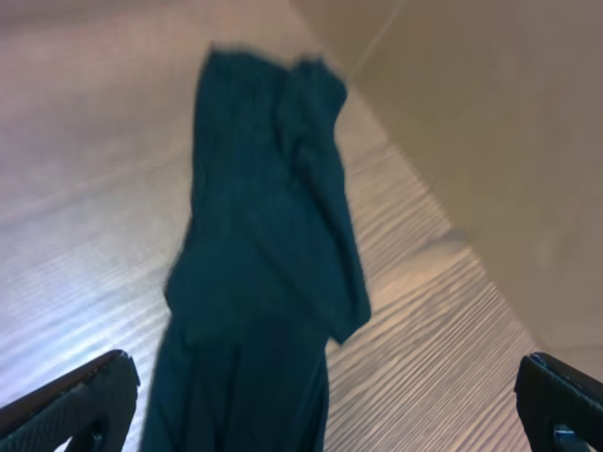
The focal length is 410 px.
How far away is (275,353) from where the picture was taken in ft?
1.125

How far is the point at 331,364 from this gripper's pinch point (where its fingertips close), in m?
0.275

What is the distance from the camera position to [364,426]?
34.6cm

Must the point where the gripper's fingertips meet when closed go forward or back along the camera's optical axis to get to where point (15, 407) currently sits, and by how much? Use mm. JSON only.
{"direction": "back", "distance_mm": 27}

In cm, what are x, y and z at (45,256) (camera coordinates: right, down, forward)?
(-19.5, 2.4, 32.2)

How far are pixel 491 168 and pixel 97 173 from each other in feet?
1.173

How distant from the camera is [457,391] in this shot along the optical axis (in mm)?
381

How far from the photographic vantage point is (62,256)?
0.325 metres

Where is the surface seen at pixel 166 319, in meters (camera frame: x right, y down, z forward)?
(-0.107, 0.075, 0.331)

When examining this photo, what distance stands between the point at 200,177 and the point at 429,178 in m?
0.244

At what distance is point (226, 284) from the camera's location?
13.81 inches

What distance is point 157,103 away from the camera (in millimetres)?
393

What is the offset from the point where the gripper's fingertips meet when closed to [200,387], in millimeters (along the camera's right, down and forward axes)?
(-83, 90, 224)

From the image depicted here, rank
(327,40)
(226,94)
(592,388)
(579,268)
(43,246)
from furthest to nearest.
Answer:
(327,40)
(226,94)
(579,268)
(43,246)
(592,388)

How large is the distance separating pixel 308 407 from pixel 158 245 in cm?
18.3

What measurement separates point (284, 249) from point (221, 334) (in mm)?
92

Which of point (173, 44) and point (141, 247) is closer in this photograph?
point (141, 247)

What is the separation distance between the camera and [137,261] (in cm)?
34.0

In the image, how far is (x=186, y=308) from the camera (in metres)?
0.336

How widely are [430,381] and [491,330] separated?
94 millimetres

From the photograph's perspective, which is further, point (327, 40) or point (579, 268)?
point (327, 40)

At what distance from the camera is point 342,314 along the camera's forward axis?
0.371 meters

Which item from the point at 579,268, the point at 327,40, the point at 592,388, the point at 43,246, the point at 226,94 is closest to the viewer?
the point at 592,388

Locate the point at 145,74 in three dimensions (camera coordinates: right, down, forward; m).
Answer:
(-0.150, -0.146, 0.399)

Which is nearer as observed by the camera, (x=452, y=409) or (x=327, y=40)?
(x=452, y=409)

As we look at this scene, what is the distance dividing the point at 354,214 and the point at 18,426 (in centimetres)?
36.7

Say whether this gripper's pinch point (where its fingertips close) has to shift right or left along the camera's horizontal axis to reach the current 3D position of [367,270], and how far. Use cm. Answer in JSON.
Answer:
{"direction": "right", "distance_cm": 5.9}
